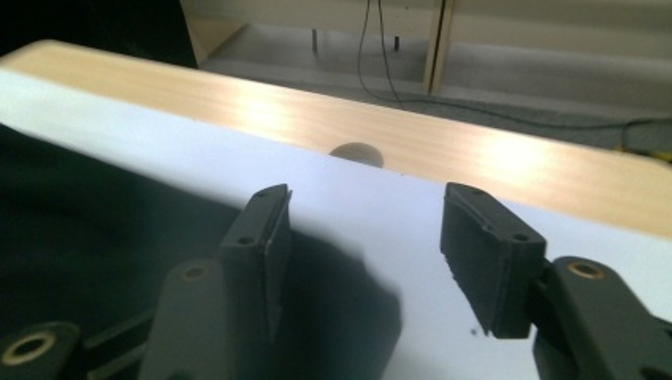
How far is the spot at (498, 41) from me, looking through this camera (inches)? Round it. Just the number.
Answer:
47
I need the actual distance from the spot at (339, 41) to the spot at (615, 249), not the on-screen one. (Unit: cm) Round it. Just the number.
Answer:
177
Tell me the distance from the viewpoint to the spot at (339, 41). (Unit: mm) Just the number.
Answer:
1784
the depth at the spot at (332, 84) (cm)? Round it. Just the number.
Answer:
155
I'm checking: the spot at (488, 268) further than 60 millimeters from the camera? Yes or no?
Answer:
yes
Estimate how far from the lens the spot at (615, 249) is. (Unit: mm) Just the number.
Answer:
209
